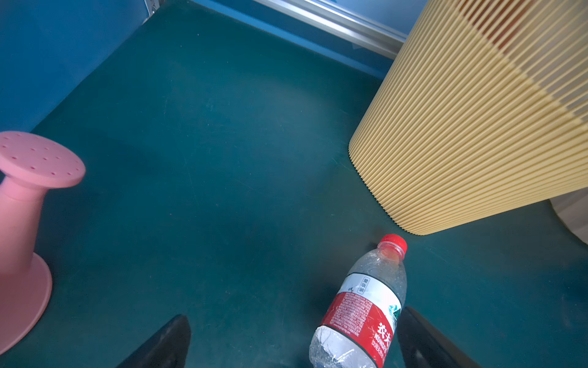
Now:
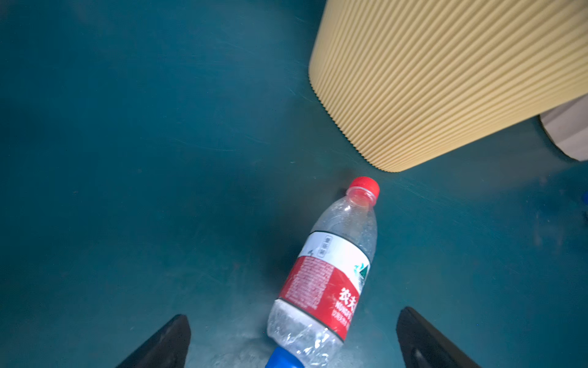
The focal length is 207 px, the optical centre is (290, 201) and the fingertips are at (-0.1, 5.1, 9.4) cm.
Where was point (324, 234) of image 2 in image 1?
[362, 275]
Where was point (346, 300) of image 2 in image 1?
[383, 334]
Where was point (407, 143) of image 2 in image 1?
[432, 211]
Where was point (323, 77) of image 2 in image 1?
[361, 154]
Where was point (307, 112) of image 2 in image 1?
[346, 178]
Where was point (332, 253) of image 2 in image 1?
[370, 291]
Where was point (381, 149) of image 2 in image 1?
[408, 214]
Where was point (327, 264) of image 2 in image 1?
[366, 300]
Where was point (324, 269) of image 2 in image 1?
[364, 304]
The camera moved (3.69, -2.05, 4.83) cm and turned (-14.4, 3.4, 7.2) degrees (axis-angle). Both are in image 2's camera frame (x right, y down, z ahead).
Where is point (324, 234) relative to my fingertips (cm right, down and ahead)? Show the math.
In image 1: (362, 275)
Lens distortion: small
Without the rotation = (362, 275) rotated by (14.4, -3.4, -7.2) degrees = (350, 211)
Parallax in x = 350 − 324 = 26 px
Pixels from centre = 350 − 290 = 60 px
Depth = (focal length × move right − pixels from centre × move ahead) ÷ parallax = (207 × 3.69 − 60 × 4.83) ÷ 26 = (763.83 − 289.8) ÷ 26 = 474.03 ÷ 26 = 18.2 cm
Right of the camera ≈ 3.0 cm
Down from the camera ≈ 2.7 cm
Offset = (right, down, depth) − fingertips = (3.0, 2.7, 18.2) − (-0.1, 5.1, 9.4) = (3.1, -2.4, 8.8) cm
Would the fingertips close on that exact spot? no
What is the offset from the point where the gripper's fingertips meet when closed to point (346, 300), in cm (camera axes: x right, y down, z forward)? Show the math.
In image 1: (383, 334)
Lens distortion: small
Without the rotation = (383, 334) rotated by (14.4, -3.4, -7.2) degrees = (370, 258)
Parallax in y = 258 − 300 = -42 px
Pixels from centre = 258 − 201 = 57 px
Depth = (focal length × move down − pixels from centre × move ahead) ÷ parallax = (207 × (-2.05) − 57 × 4.83) ÷ (-42) = (-424.35 − 275.31) ÷ (-42) = -699.66 ÷ (-42) = 16.7 cm
Right of the camera ≈ 4.5 cm
Down from the camera ≈ 7.3 cm
Offset = (right, down, depth) − fingertips = (4.5, 7.3, 16.7) − (-0.1, 5.1, 9.4) = (4.6, 2.2, 7.3) cm
Would the fingertips close on that exact spot? no
